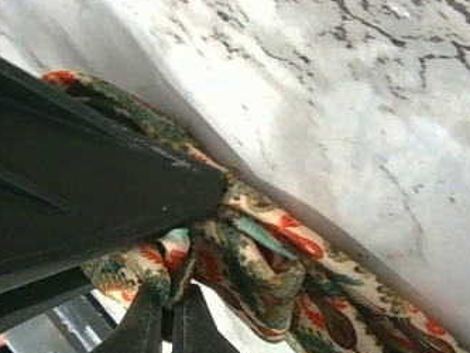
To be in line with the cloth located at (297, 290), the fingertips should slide 0.031 m to the right.
